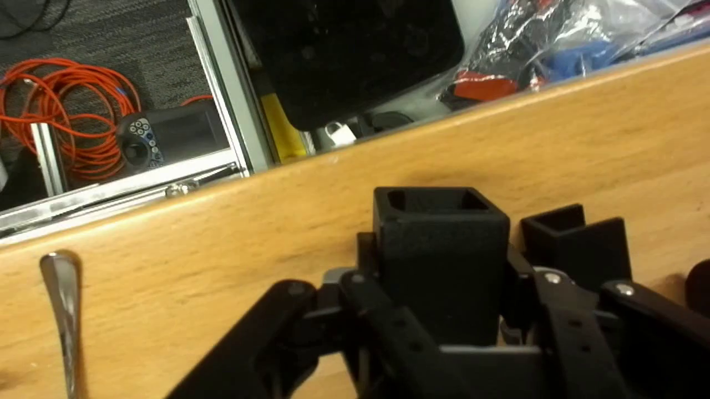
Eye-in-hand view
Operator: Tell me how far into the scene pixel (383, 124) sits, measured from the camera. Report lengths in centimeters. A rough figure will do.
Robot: 32
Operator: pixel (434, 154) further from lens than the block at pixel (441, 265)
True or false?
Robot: true
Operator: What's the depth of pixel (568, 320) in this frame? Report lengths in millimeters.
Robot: 98
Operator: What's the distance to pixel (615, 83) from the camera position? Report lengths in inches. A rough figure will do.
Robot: 8
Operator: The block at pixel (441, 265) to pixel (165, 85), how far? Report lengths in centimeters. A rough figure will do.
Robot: 115
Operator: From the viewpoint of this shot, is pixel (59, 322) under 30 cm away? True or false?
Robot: true
